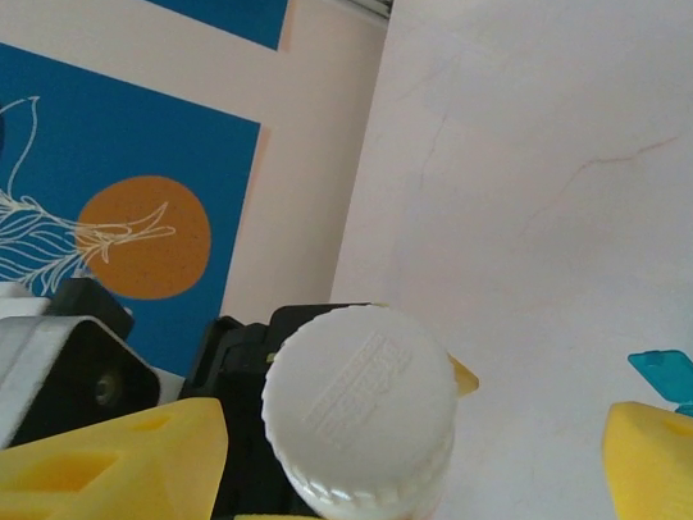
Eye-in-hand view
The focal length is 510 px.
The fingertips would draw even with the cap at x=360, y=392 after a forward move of 9 mm.
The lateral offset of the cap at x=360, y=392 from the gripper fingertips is 11 mm left.
